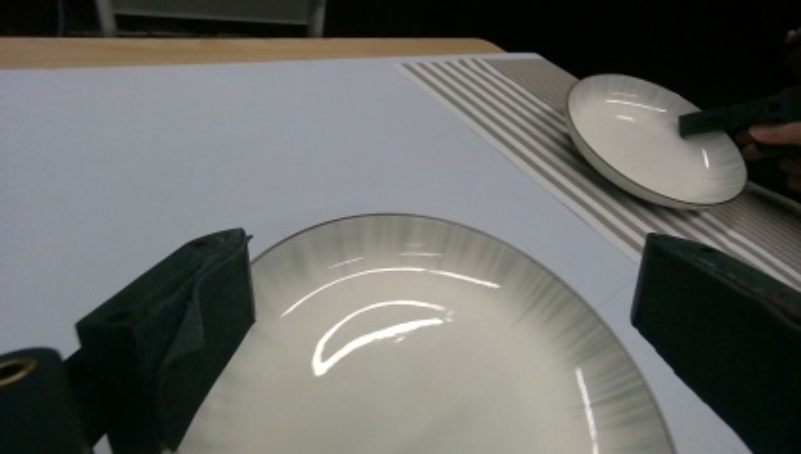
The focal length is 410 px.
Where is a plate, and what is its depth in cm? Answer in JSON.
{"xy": [682, 174], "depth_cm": 40.5}
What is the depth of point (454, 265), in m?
0.219
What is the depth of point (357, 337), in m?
0.191
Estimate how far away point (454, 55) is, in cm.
52.9
